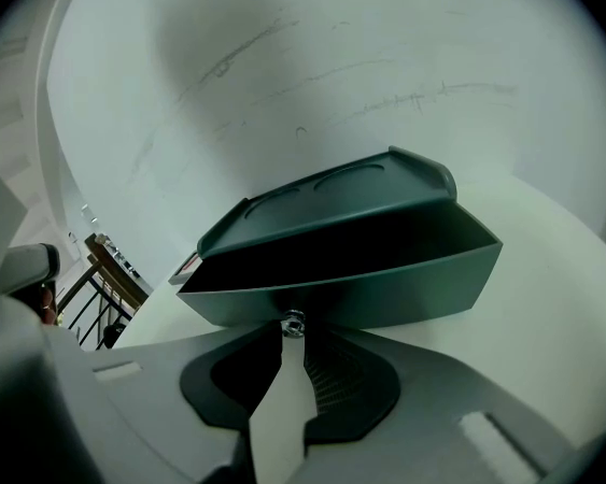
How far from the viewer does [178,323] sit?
20.0 centimetres

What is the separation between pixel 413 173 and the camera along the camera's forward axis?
126mm

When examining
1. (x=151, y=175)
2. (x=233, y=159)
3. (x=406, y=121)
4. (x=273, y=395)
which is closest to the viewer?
(x=273, y=395)

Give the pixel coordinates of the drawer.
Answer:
[403, 285]

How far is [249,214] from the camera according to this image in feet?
0.695

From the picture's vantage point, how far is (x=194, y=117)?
0.195 metres

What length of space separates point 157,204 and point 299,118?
39.6 centimetres

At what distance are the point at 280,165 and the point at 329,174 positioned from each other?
0.076 m

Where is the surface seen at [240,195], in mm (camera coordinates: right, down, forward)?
(-110, -84, 271)

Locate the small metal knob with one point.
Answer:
(295, 322)

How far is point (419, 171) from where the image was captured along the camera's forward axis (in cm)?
12.4

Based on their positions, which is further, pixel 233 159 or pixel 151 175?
pixel 151 175

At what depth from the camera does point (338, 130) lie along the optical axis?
18.7cm

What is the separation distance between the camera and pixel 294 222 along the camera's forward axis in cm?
13.8

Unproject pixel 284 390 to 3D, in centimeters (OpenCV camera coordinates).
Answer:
(-1.3, 11.9, 10.2)

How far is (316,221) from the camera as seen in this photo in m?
0.123

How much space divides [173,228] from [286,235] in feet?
1.326

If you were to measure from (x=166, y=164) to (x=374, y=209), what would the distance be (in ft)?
1.260

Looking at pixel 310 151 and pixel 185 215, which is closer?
pixel 310 151
